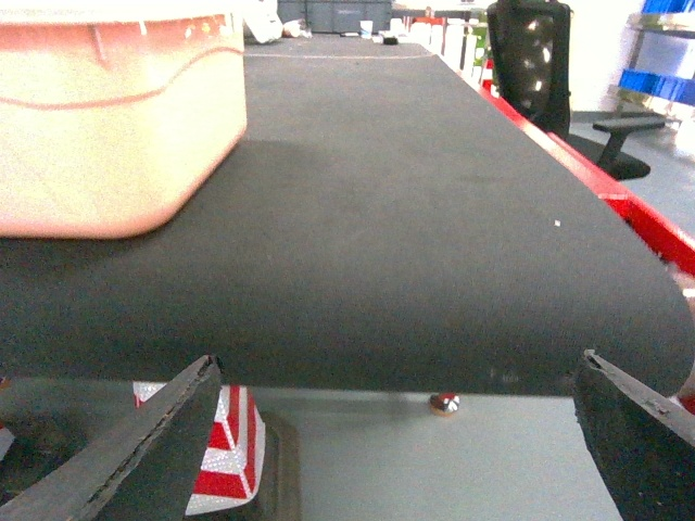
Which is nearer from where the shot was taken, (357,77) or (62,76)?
(62,76)

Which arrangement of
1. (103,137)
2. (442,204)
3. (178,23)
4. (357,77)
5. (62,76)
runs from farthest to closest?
1. (357,77)
2. (442,204)
3. (178,23)
4. (103,137)
5. (62,76)

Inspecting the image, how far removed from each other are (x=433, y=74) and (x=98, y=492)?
114.9 centimetres

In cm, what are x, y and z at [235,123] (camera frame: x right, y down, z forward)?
(-12.7, -15.5, 46.1)

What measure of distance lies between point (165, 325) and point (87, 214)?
0.101 m

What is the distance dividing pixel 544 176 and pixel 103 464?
0.452 metres

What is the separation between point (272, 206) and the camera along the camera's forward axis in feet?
1.178

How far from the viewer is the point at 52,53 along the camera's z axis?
0.736 ft

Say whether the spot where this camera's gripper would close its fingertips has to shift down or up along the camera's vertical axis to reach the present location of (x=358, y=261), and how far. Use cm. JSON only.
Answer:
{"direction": "up", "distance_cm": 2.8}

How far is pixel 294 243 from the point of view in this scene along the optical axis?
0.307 m

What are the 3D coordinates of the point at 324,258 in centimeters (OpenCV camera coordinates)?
(-2.1, -0.7, 29.2)

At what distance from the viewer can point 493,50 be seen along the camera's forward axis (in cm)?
168.5

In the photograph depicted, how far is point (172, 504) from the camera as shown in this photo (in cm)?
8.2

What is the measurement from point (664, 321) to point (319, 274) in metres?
0.212

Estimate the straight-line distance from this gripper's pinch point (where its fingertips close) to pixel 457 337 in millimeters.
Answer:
161

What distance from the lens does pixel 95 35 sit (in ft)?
0.744

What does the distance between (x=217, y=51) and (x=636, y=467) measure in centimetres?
41.2

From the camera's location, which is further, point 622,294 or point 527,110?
point 527,110

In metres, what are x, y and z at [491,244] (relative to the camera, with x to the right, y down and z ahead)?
(0.098, -0.017, 0.311)

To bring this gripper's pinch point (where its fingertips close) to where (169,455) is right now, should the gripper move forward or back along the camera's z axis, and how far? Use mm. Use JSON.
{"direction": "back", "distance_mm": 20}

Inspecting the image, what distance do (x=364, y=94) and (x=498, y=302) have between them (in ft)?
2.148

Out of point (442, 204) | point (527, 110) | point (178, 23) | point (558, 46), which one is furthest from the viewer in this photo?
point (527, 110)

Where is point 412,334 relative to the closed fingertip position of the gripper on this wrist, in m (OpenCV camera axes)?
(0.024, 0.015, 0.152)

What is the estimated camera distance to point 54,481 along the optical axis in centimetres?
6.6

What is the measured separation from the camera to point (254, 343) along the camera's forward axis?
0.251 m

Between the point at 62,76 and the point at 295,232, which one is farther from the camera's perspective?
the point at 295,232

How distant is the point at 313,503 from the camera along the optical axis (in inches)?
35.93
